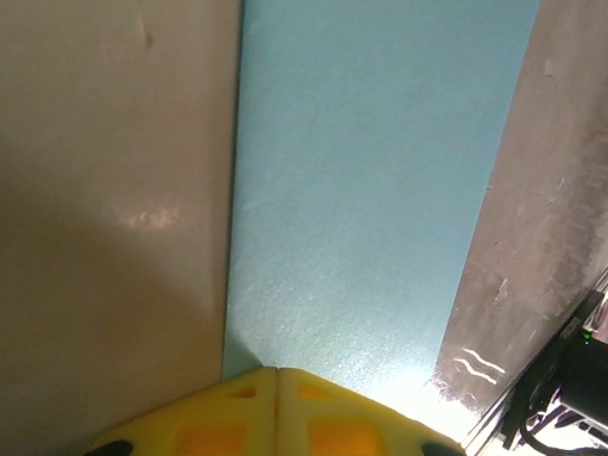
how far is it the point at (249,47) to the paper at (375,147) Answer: around 38 mm
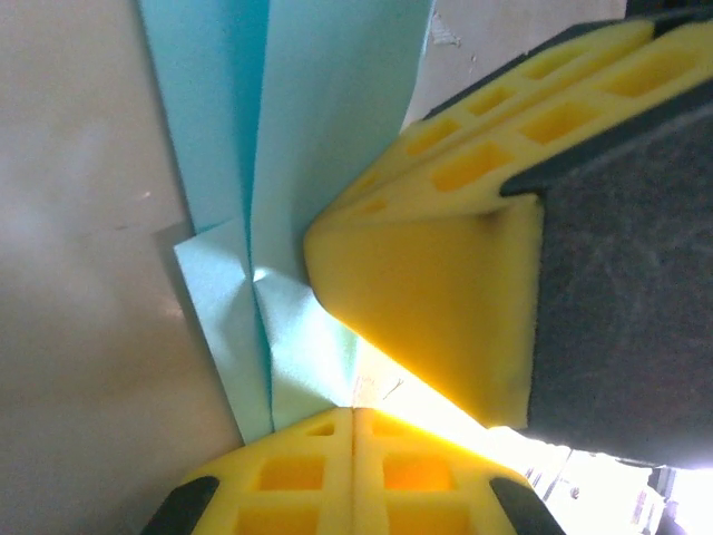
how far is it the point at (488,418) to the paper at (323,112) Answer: around 55 mm
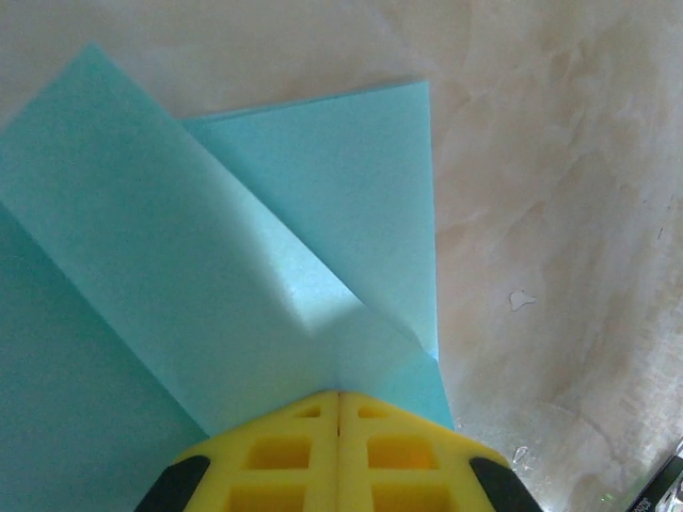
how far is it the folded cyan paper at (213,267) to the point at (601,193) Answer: around 139 mm
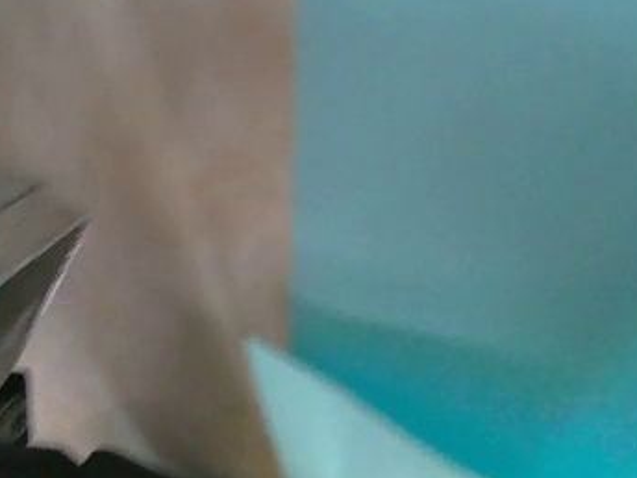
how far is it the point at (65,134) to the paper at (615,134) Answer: around 149 mm
